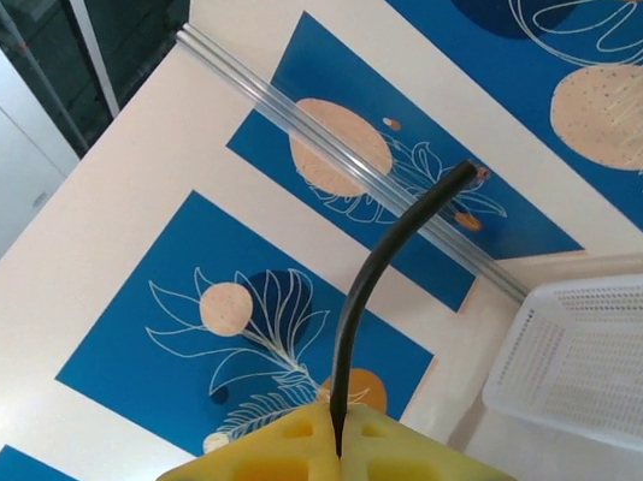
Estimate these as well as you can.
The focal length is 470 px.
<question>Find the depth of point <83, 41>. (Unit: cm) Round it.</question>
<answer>300 cm.</answer>
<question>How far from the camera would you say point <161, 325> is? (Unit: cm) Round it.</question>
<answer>87 cm.</answer>
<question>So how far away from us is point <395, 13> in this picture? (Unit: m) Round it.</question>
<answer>0.61 m.</answer>
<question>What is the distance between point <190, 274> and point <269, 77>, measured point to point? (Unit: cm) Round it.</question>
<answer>41 cm.</answer>
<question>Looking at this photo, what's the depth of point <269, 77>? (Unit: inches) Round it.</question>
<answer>36 in.</answer>
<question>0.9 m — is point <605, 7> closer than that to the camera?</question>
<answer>Yes.</answer>
